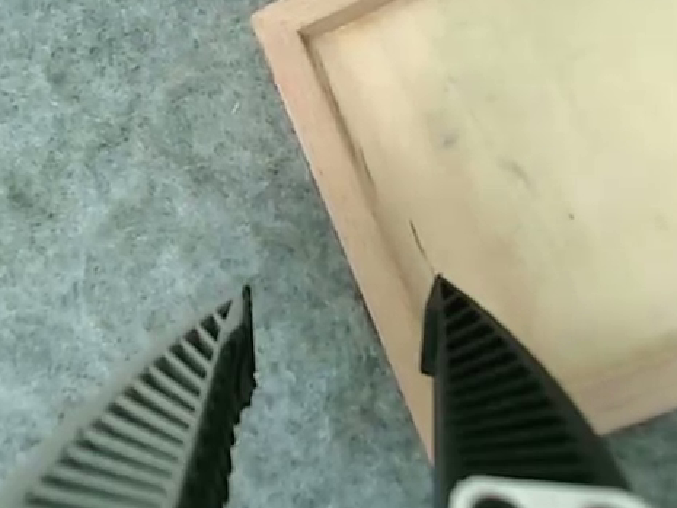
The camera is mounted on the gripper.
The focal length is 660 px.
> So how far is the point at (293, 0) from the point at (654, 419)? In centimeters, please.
12.9 centimetres.
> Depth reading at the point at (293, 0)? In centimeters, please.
16.3 centimetres.
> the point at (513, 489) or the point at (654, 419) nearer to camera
The point at (513, 489).
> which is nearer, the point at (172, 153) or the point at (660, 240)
The point at (660, 240).
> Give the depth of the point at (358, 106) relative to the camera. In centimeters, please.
16.2 centimetres.
